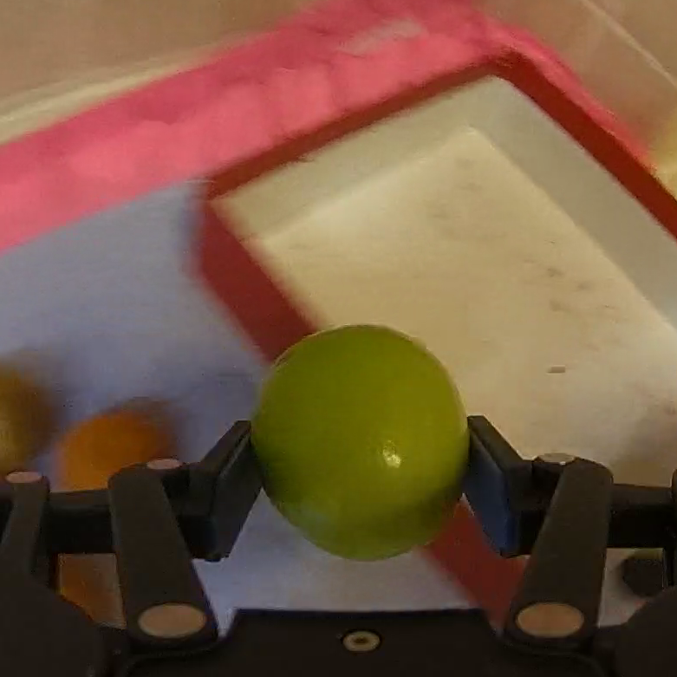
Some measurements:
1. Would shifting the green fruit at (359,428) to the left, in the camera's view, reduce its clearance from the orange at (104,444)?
yes
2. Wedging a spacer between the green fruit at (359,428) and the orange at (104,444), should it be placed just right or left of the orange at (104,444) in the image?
right
